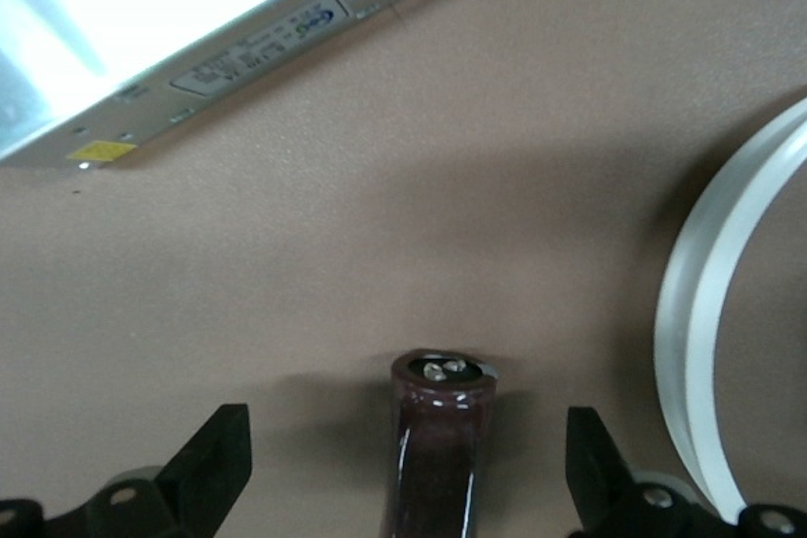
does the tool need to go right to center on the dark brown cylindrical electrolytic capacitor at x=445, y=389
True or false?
True
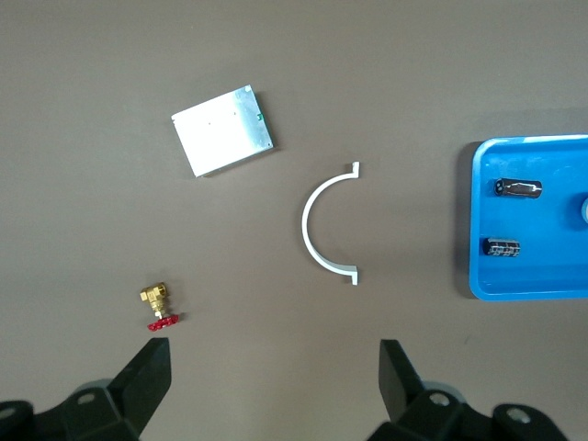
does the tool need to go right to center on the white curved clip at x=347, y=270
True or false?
True
